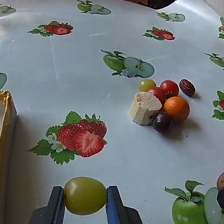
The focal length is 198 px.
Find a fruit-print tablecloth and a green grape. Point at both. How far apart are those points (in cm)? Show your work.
Fruit-print tablecloth: at (94, 43), depth: about 34.7 cm
Green grape: at (84, 195), depth: about 11.0 cm
Offset across the image: about 22.2 cm
Depth offset = 34.7 - 11.0 = 23.7 cm
Straight-line distance = sqrt(offset across the image^2 + depth offset^2) = sqrt(22.2^2 + 23.7^2) = 32.5 cm
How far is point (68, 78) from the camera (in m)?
0.292
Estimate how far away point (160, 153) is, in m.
0.214
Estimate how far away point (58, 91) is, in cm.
27.9
